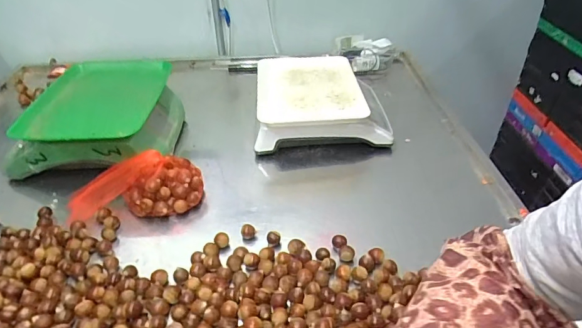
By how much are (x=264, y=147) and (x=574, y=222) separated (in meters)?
0.568

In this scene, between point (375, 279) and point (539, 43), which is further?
point (539, 43)

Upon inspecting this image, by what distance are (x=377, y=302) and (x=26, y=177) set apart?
657 mm

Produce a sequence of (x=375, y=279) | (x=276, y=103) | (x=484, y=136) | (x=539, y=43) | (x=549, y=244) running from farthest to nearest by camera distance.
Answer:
(x=484, y=136)
(x=539, y=43)
(x=276, y=103)
(x=375, y=279)
(x=549, y=244)

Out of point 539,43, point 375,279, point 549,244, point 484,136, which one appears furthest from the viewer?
point 484,136

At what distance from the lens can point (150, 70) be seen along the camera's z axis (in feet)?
2.746

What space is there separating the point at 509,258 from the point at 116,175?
23.71 inches

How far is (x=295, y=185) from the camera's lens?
2.820ft

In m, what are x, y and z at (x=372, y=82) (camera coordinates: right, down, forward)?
(0.214, -0.213, 1.055)

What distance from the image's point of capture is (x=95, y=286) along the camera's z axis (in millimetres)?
555

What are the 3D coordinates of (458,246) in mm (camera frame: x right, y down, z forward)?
(163, 80, 386)

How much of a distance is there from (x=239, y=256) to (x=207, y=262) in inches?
1.81

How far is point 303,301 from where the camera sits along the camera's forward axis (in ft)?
1.713

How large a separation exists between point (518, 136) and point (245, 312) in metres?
1.150

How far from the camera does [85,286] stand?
1.839 feet

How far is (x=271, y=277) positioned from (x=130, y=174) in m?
0.308

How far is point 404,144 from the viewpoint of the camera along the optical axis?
32.56 inches

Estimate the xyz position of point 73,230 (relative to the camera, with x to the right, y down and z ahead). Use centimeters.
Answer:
(-33.0, 10.1, 62.8)

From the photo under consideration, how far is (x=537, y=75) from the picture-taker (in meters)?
1.136

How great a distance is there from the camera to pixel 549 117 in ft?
3.606

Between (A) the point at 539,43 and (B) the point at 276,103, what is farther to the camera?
(A) the point at 539,43

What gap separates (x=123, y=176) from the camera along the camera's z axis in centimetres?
69.3

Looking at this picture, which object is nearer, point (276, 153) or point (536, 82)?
point (276, 153)
